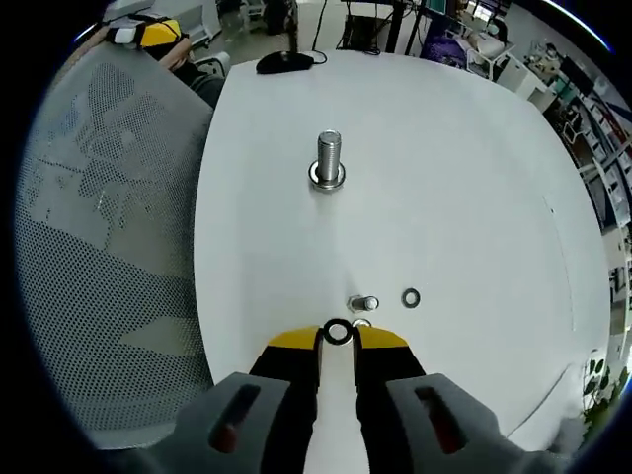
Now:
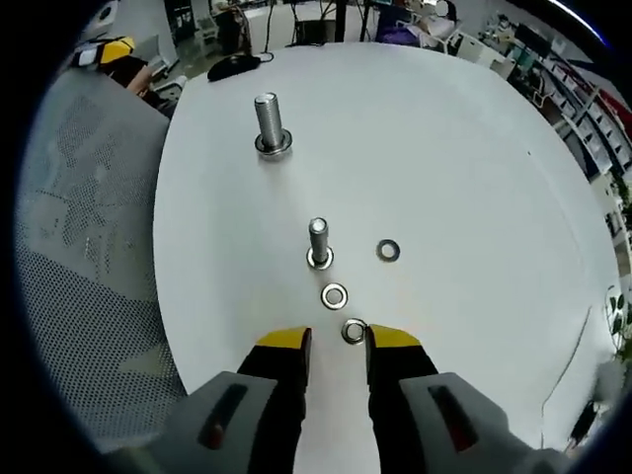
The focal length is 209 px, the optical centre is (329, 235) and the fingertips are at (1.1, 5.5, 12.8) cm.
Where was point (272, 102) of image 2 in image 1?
[335, 144]
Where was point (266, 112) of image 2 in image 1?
[328, 152]
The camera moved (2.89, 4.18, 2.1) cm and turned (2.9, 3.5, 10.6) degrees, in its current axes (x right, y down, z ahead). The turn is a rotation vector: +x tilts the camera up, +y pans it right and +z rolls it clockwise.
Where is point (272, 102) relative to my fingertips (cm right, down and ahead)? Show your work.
Same point in image 1: (335, 144)
Lens distortion: too large to triangulate
Depth by eye ≈ 13.6 cm
Right of the camera ≈ -4.6 cm
Down from the camera ≈ -10.6 cm
Offset = (right, down, depth) − fingertips = (-4.6, -10.6, 13.6) − (1.1, 5.5, 12.8) = (-5.7, -16.1, 0.8) cm
Between the fingers? no
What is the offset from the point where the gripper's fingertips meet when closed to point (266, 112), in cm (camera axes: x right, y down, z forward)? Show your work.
Same point in image 1: (328, 152)
Lens distortion: too large to triangulate
Depth by eye ≈ 14.2 cm
Right of the camera ≈ -5.2 cm
Down from the camera ≈ -10.0 cm
Offset = (right, down, depth) − fingertips = (-5.2, -10.0, 14.2) − (1.1, 5.5, 12.8) = (-6.3, -15.5, 1.4) cm
Between the fingers? no
